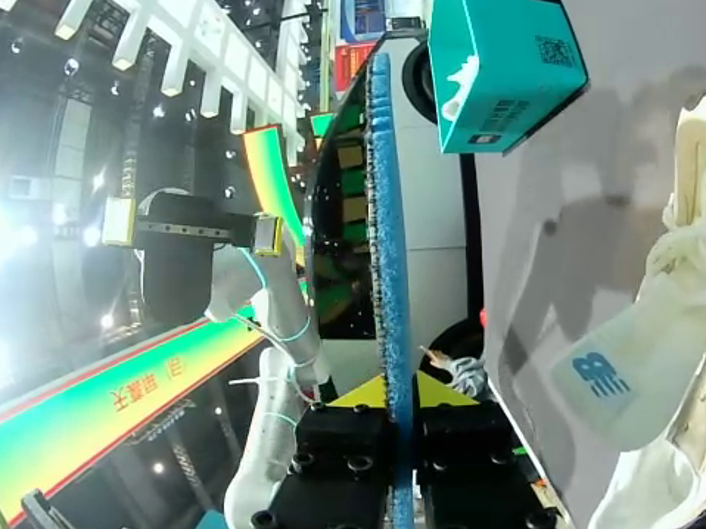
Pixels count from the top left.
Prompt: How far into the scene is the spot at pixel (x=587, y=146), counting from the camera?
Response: 10.8 in

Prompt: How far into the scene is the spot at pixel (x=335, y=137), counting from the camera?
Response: 105.0 in

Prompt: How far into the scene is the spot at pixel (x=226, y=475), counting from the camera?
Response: 208.7 in

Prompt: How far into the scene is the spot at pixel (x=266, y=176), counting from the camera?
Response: 258.6 in

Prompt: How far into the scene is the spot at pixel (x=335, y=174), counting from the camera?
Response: 106.9 in

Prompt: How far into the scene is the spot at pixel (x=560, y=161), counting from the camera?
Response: 13.7 in

